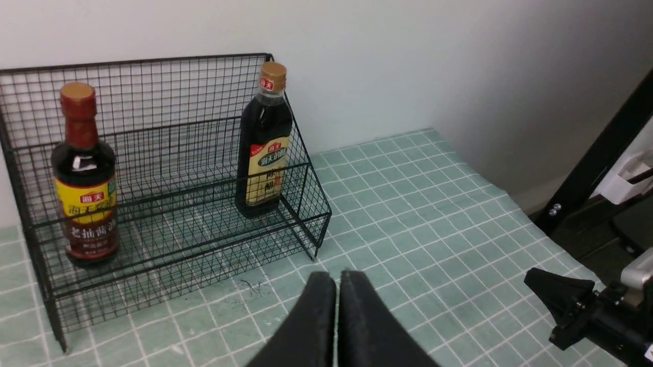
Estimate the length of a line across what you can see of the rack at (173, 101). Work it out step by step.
True size ≈ 31.7 cm
Edges: (115, 62), (198, 288)
Size in pixels = √((198 − 115)² + (288 − 62)²) = 241 px
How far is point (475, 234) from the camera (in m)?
0.864
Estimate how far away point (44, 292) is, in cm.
48.3
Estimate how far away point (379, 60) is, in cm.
84.1
